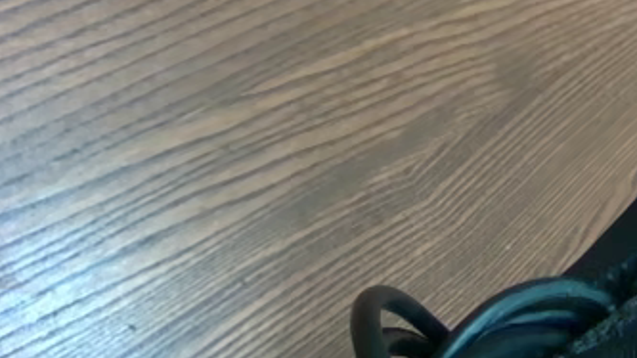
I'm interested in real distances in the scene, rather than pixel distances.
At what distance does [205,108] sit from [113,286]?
0.092m

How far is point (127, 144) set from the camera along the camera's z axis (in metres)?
0.277

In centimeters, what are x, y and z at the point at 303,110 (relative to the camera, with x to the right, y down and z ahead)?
(-0.6, -3.4, 32.1)

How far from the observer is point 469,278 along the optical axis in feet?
1.057

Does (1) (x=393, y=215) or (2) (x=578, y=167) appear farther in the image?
(2) (x=578, y=167)

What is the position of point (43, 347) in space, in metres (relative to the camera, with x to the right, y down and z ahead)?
(-0.096, 0.060, 0.234)

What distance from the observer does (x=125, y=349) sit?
0.799 ft

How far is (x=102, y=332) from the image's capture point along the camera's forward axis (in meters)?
0.243

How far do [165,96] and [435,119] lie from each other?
5.87 inches

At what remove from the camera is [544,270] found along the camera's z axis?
34.7 centimetres

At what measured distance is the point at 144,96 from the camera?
28.8cm

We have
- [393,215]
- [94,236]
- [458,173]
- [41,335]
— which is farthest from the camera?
[458,173]

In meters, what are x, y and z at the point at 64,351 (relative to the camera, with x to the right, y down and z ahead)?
(-0.090, 0.062, 0.236)

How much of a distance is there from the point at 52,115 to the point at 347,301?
0.478 feet

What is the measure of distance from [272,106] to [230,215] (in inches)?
2.47

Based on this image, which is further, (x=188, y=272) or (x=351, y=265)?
(x=351, y=265)

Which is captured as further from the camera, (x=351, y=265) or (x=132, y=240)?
(x=351, y=265)

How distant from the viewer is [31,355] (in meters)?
0.231

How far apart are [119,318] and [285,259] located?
0.073 meters

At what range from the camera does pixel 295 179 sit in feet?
0.995

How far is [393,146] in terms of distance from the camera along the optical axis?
33.6 cm

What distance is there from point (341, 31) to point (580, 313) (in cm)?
26.3

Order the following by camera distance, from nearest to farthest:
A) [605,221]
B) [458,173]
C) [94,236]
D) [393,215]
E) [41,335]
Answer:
1. [41,335]
2. [94,236]
3. [393,215]
4. [458,173]
5. [605,221]
